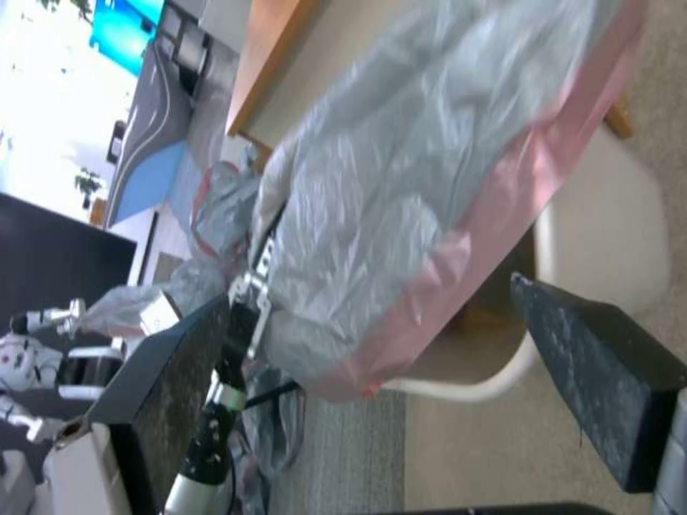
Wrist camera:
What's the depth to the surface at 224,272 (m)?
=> 1.090
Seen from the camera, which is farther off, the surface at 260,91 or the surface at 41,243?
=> surface at 41,243
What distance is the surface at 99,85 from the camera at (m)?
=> 5.225
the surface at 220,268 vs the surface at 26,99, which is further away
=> surface at 26,99
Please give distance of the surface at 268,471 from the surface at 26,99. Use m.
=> 6.099
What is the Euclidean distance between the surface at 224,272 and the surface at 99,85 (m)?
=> 5.661
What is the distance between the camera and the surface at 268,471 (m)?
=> 0.946
